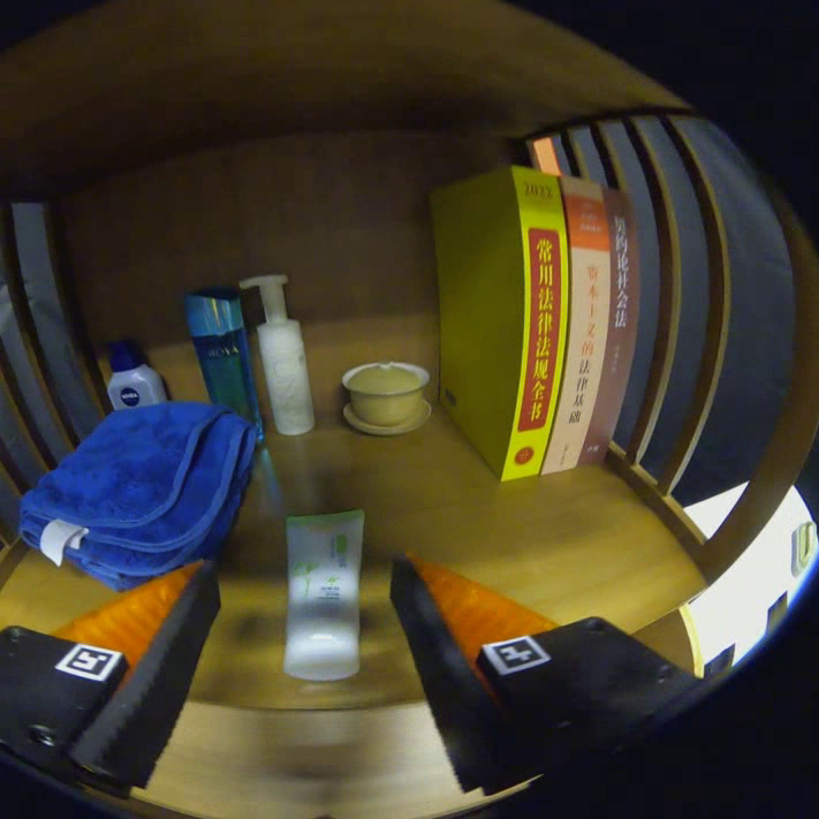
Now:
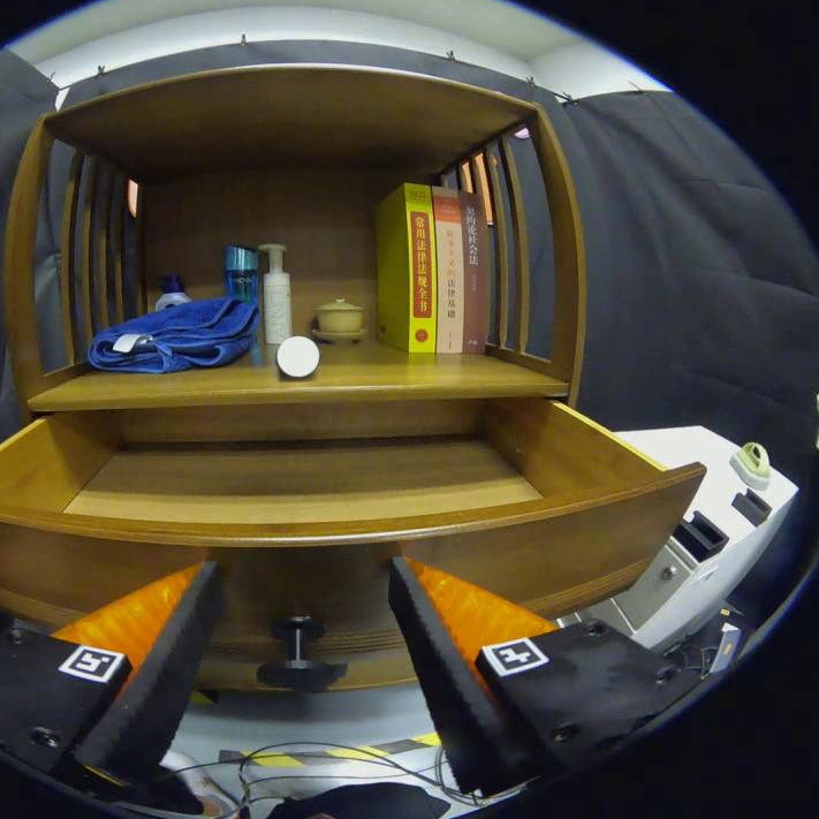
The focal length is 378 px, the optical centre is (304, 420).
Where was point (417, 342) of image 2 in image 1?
[516, 465]
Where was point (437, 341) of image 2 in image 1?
[545, 459]
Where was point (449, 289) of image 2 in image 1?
[580, 378]
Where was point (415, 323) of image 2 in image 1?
[519, 438]
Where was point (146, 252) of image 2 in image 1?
[78, 300]
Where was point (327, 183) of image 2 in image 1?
[341, 154]
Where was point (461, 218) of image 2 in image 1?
[609, 240]
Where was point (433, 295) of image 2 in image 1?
[554, 391]
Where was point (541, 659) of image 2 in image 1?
on the gripper
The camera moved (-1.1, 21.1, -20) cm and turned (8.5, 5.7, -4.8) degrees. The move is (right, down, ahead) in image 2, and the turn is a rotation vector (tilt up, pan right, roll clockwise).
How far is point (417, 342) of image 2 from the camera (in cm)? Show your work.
Same point in image 1: (516, 465)
Lens distortion: too large to triangulate
Depth by eye: about 47.2 cm
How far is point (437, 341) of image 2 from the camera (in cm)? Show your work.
Same point in image 1: (545, 459)
Lens distortion: too large to triangulate
Depth by eye: about 47.1 cm
